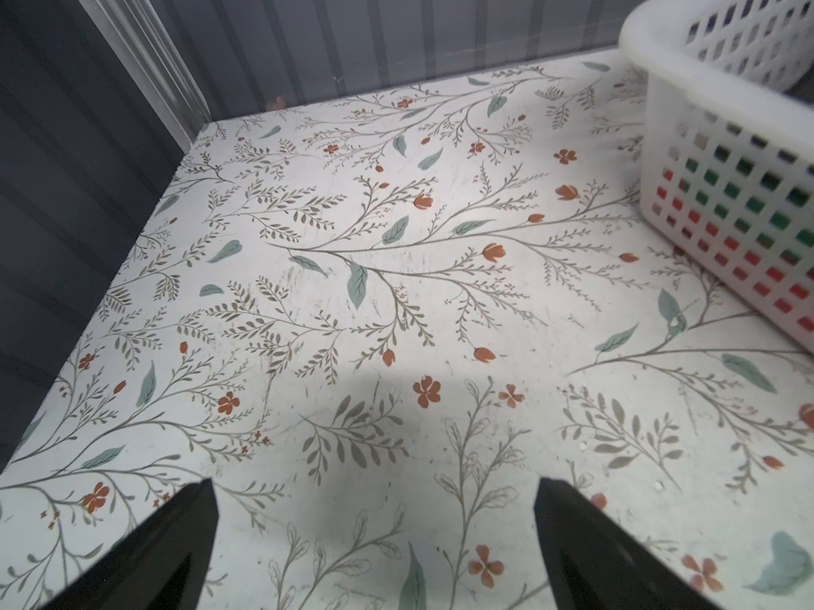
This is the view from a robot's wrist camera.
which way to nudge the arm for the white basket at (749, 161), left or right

right

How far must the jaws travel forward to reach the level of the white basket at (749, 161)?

0.087 m

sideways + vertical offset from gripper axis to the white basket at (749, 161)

right 0.155 m; up 0.074 m

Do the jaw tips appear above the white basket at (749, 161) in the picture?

no

